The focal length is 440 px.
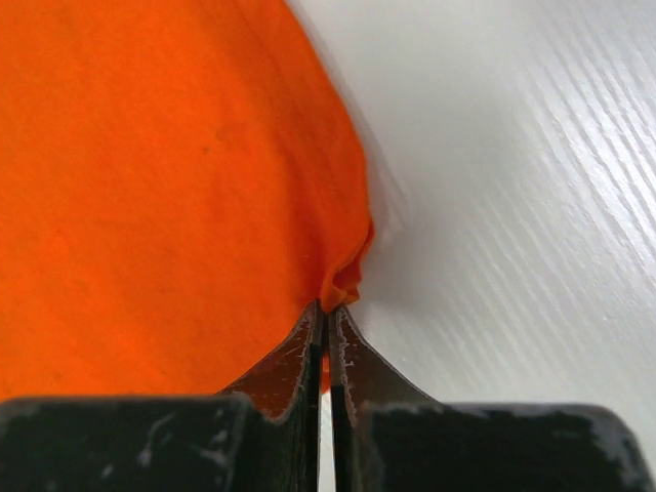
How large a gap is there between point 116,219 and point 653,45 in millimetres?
194

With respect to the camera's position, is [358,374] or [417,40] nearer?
[358,374]

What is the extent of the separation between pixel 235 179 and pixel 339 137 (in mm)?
43

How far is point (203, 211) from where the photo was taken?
172 mm

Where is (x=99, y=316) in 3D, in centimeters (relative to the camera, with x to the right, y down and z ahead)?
(-10.4, 3.2, 20.3)

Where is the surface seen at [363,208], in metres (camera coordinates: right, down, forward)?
(0.012, -0.012, 0.147)

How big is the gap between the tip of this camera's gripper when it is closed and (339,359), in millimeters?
56

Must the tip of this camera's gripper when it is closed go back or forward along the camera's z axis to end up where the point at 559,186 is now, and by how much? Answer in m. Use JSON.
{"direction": "back", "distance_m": 0.021}

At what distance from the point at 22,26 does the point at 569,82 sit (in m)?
0.205

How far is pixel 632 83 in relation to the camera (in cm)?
11.6

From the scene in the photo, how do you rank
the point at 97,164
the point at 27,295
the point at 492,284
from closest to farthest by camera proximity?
1. the point at 492,284
2. the point at 97,164
3. the point at 27,295

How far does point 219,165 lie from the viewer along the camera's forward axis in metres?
0.164

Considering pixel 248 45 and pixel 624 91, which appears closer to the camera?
pixel 624 91

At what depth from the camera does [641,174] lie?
12.0 cm

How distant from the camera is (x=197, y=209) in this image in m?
0.172

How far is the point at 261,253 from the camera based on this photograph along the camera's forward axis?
16.6cm

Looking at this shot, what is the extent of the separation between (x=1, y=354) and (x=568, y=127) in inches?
11.00

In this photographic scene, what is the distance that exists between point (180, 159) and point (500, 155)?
115mm

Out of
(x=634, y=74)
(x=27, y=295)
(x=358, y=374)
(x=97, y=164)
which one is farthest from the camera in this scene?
(x=27, y=295)

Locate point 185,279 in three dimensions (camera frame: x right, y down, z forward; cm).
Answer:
(-5.8, 1.4, 18.3)

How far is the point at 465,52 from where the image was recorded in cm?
12.9

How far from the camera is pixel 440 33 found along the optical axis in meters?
0.130

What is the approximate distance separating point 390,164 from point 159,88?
9.2 centimetres

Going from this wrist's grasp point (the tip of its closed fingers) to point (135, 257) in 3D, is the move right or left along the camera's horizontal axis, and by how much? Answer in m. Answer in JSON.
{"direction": "left", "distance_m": 0.081}

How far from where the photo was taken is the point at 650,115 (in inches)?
4.58

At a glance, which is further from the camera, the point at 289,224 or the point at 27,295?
the point at 27,295

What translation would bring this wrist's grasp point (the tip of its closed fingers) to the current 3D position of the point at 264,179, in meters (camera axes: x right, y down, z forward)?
(-0.022, -0.045, 0.008)
